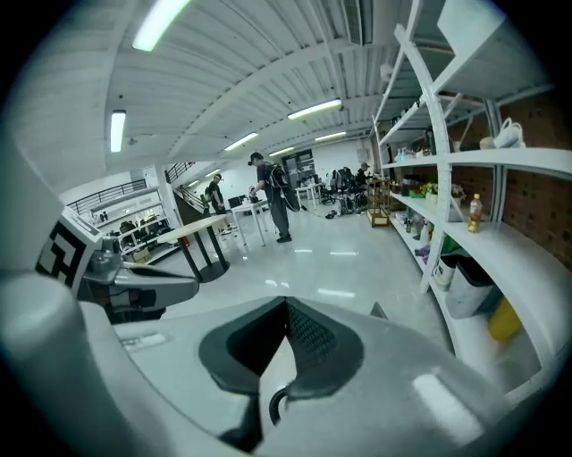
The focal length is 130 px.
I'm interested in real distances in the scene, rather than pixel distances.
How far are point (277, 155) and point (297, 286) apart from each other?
17.253ft

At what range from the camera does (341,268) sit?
137.7cm

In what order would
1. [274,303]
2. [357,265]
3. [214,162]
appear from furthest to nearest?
[214,162] → [357,265] → [274,303]

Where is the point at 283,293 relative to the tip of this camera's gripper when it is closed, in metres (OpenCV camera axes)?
(-0.016, 0.542, 1.124)

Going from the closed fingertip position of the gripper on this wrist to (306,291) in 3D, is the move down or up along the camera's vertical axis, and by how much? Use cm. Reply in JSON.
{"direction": "down", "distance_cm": 50.8}

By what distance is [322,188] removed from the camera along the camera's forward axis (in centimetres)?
516.5

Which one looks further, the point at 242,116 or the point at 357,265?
the point at 242,116

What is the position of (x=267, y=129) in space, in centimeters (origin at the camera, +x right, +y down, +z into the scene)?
(-58.7, -322.7, 367.5)

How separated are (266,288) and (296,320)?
137.2 cm

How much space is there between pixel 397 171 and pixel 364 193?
1041 millimetres

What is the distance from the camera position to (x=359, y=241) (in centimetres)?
181.4

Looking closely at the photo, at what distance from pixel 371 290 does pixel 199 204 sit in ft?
21.159

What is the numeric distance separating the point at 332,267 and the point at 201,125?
360.9cm

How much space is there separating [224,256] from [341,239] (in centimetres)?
201.1

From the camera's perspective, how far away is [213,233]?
1.698 meters

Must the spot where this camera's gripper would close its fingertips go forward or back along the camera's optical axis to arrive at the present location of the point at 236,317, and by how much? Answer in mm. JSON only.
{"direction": "back", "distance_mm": 36}

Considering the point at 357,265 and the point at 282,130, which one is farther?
the point at 282,130

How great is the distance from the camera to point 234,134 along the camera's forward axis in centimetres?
341.9

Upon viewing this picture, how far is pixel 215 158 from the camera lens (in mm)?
4359

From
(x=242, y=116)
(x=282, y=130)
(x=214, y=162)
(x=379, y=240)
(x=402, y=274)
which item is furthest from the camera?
(x=214, y=162)

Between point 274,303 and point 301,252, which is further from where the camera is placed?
point 301,252

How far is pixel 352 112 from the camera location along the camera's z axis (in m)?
3.144

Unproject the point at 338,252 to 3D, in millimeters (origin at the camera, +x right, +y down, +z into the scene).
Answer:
(683, 273, 1696)

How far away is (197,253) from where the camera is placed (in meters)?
2.724

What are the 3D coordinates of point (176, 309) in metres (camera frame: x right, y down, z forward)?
(-1.263, 0.899, 1.172)

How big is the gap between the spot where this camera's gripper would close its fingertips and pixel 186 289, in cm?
11.9

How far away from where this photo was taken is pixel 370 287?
40.32 inches
